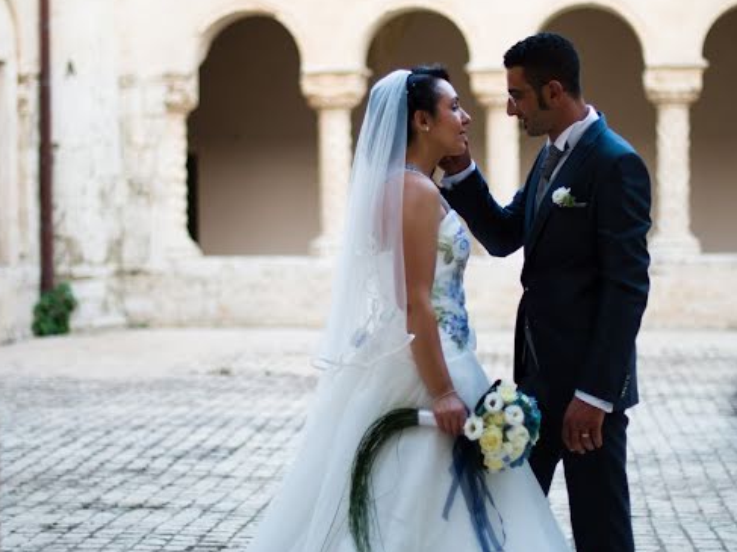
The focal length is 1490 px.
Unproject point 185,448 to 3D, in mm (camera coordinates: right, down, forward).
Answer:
(-1055, 994, 8619)

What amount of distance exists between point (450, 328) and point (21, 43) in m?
11.8

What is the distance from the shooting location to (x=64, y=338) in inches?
600

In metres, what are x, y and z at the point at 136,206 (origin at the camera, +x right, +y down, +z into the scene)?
(-2.56, -0.77, 16.50)

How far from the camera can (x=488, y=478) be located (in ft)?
13.5

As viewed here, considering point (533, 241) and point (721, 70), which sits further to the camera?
point (721, 70)

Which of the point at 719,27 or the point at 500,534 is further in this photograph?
the point at 719,27

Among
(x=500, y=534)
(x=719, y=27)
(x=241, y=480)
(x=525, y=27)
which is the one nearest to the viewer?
(x=500, y=534)

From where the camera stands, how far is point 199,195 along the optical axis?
824 inches

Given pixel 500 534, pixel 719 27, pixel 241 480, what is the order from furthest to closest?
pixel 719 27 → pixel 241 480 → pixel 500 534

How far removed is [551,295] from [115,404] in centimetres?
673

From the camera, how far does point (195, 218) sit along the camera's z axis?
21167 mm

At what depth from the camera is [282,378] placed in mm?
11952

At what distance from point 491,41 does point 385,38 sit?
3638 mm

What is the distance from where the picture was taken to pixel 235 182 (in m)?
20.8

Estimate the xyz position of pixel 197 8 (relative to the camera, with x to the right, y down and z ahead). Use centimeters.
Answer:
(-191, -300, 1664)

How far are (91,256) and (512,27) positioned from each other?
17.1 feet

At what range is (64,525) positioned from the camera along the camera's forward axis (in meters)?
6.46

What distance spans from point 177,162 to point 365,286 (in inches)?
497

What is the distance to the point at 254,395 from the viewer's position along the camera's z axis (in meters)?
11.0

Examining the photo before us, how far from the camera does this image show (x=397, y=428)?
13.6 ft

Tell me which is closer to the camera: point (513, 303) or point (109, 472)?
point (109, 472)

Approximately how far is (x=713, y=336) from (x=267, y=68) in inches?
325
